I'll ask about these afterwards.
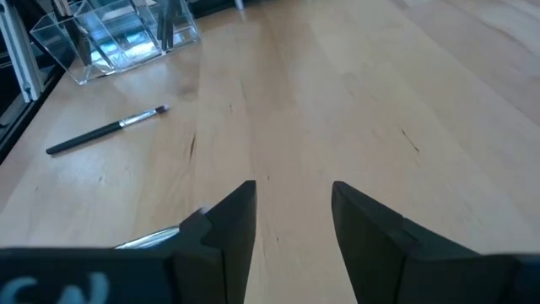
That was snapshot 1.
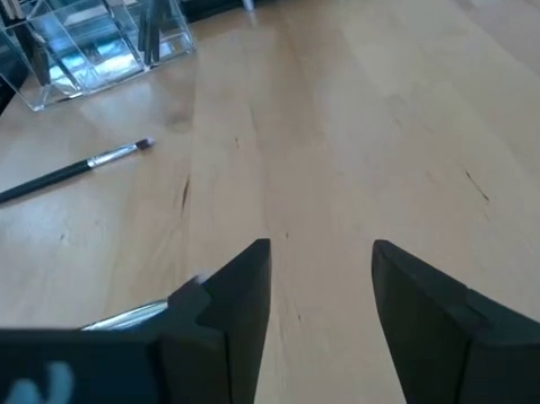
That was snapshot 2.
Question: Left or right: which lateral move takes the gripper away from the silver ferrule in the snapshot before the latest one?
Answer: Right.

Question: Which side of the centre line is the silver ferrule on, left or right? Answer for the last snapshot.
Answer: Left.

